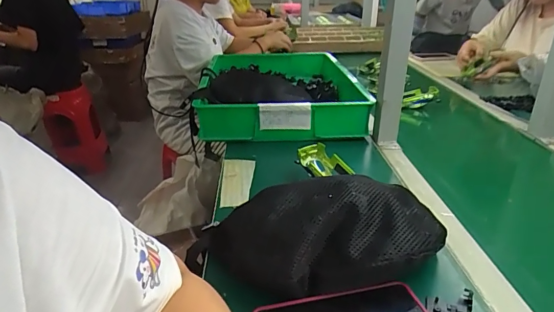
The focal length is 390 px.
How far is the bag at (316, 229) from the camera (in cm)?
43.9
